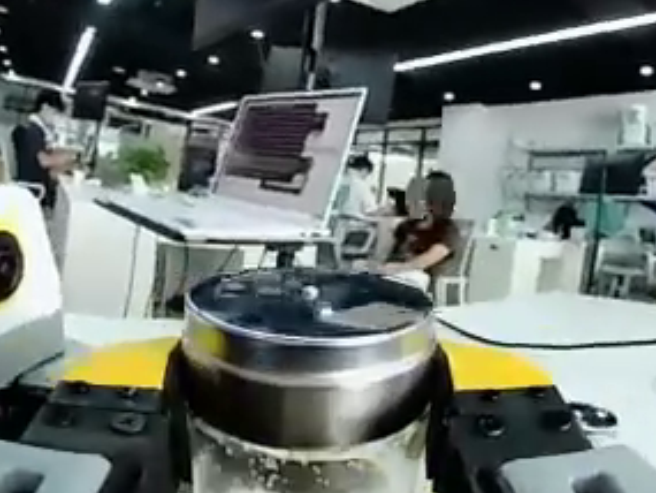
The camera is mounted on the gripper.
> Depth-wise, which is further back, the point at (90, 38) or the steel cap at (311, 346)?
From the camera's viewpoint, the farther of the point at (90, 38) and the steel cap at (311, 346) is the point at (90, 38).
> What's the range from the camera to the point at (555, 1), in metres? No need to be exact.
In camera coordinates, the point at (555, 1) has a depth of 3.54 metres.
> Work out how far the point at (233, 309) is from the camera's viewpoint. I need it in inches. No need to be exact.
From where the picture was taken, the point at (233, 309) is about 4 inches away.
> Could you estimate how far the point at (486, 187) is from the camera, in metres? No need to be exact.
From the viewpoint of this photo, the point at (486, 187) is 5.44 metres away.
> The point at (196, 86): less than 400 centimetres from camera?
No
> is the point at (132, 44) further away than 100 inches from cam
Yes
